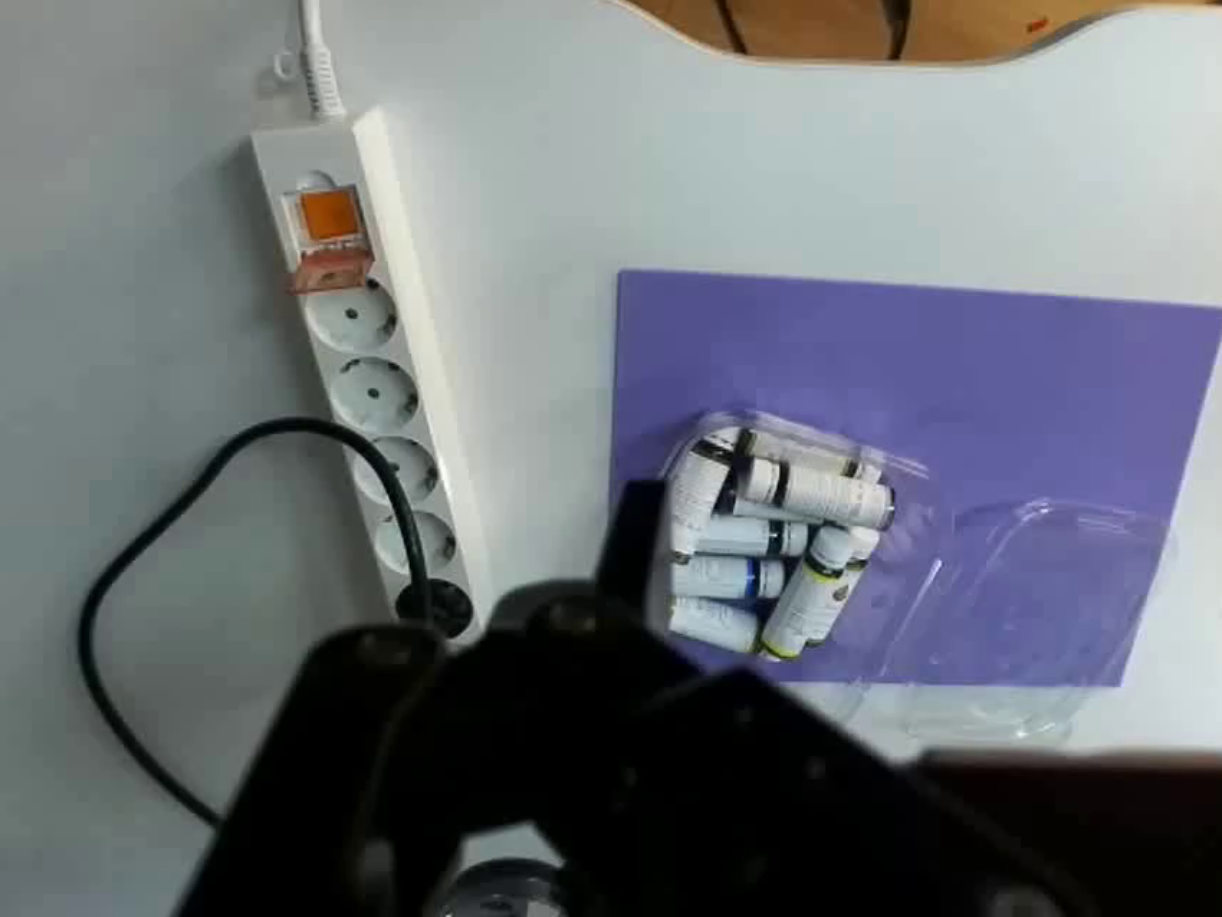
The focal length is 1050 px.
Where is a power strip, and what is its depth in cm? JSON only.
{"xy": [325, 160], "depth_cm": 45.1}
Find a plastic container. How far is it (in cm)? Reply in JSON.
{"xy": [989, 617], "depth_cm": 64.0}
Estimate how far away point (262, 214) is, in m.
0.497
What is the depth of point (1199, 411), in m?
0.592
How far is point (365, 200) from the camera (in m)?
0.461
